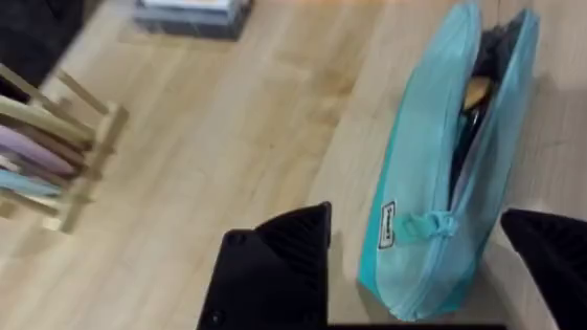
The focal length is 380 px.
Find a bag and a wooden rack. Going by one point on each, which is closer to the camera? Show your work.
Bag: at (429, 179), depth ≈ 22.8 cm
Wooden rack: at (95, 168), depth ≈ 34.8 cm
Depths: 22.8 < 34.8
Closer to the camera: bag
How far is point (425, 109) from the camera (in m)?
0.271
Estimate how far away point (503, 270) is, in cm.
28.3
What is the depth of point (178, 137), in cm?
35.9
